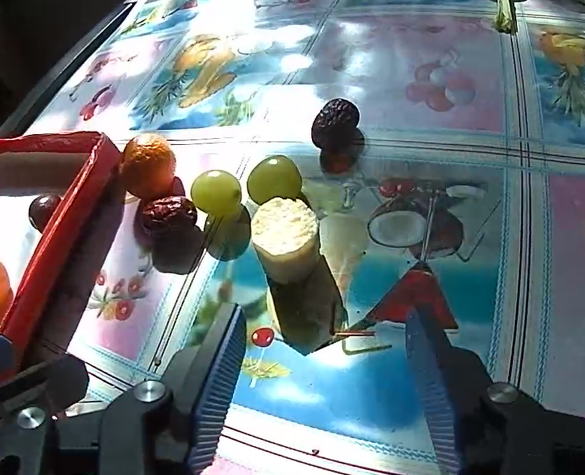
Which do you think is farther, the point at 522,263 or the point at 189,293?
the point at 189,293

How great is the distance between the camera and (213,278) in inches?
7.51

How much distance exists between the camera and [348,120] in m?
0.20

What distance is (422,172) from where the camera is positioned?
0.615ft

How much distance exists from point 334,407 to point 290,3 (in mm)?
334

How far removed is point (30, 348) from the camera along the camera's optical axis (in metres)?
0.20

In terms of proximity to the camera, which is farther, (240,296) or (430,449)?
(240,296)

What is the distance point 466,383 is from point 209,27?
1.224 feet

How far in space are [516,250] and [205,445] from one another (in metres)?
0.14

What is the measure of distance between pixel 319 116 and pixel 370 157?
0.03 m

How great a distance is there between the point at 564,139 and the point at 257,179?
6.14 inches

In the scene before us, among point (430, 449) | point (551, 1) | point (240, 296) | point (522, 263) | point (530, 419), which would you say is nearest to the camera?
point (530, 419)

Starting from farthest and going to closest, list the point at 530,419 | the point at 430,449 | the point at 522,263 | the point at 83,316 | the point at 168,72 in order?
the point at 168,72 > the point at 83,316 > the point at 522,263 > the point at 430,449 > the point at 530,419

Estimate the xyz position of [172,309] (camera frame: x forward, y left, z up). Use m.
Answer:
(0.188, 0.056, -0.034)

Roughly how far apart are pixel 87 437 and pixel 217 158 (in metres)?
0.19

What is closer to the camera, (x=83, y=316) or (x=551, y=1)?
(x=83, y=316)

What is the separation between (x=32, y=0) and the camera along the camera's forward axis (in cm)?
140.8

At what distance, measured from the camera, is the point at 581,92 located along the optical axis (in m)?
0.18

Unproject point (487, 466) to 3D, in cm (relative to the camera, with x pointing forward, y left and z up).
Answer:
(6.2, -3.5, -4.3)

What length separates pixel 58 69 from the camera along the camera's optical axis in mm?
422

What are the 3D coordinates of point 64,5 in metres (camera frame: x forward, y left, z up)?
(1.411, 1.029, 0.991)

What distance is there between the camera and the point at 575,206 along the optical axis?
0.501 feet

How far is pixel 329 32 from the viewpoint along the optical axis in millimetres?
284
